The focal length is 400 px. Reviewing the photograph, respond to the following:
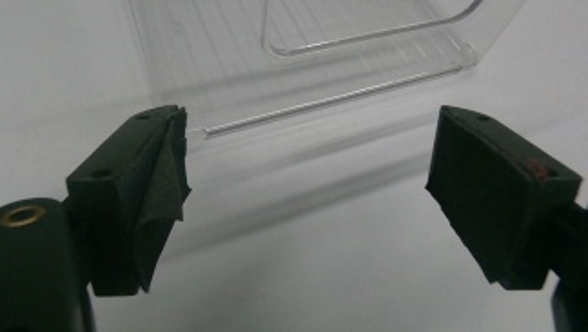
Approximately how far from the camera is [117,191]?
0.238 ft

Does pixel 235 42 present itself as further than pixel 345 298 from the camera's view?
Yes

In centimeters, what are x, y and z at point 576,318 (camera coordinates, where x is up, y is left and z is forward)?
(-2.6, -4.8, 6.7)

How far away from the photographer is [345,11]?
203 mm

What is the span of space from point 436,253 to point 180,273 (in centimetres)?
9.2

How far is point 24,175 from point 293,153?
9.8 cm

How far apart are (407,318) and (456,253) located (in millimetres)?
33

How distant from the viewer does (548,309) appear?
143 mm

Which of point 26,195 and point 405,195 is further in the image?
point 405,195

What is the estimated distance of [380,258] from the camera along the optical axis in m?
0.144

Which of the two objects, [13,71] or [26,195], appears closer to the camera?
[26,195]

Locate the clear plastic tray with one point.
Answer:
(314, 40)

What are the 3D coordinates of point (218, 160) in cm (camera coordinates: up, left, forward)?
(0.2, 2.9, 15.2)

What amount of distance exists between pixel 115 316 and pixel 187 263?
0.026 m

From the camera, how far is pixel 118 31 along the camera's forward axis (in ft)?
0.576

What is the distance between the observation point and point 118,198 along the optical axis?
0.073 meters

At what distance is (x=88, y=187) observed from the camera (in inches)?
2.85

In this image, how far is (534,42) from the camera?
213 millimetres
